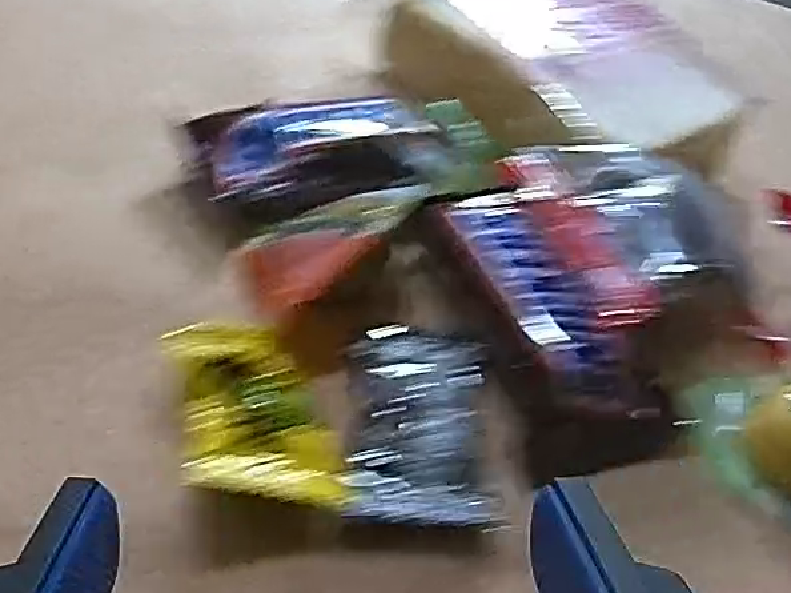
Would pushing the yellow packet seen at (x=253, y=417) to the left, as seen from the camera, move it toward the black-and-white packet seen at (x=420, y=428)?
No.

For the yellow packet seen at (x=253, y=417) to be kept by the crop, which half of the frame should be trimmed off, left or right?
Right.

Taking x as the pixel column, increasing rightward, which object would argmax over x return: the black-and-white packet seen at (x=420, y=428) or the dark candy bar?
The dark candy bar.

